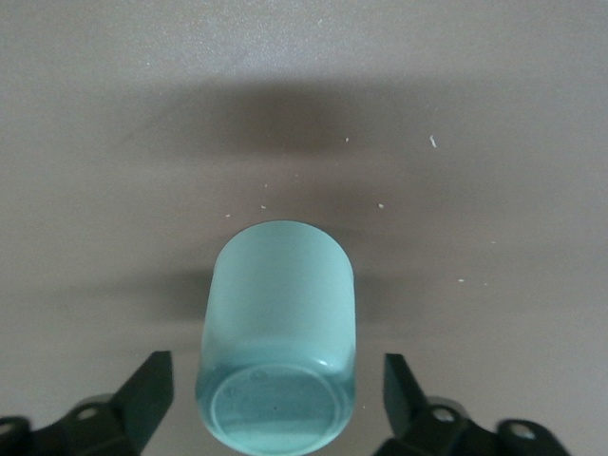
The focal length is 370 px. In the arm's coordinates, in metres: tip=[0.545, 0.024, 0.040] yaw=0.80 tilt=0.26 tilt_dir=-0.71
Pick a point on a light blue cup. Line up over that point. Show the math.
Light blue cup: pixel (275, 382)
Where the gripper would land: (282, 363)
Gap right in the picture: about 0.000 m
Gap up in the picture: about 0.025 m (measured in the arm's xy plane; from this camera angle, the point appears below the landing spot)
Picture right, in the arm's axes = (cos(yaw), sin(yaw)) = (cos(0.80), sin(0.80)) = (0.697, 0.717)
Picture up, in the arm's axes = (-sin(yaw), cos(yaw)) = (-0.717, 0.697)
Move = gap right * picture right + gap up * picture up = 0.000 * (0.697, 0.717) + 0.025 * (-0.717, 0.697) = (-0.018, 0.017) m
New position = tip + move = (0.545, 0.024) + (-0.018, 0.017) = (0.527, 0.041) m
Distance to move = sqrt((-0.018)^2 + 0.017^2) = 0.025 m
Lined up to begin with (within 0.02 m)? 0.025 >= 0.02, so no
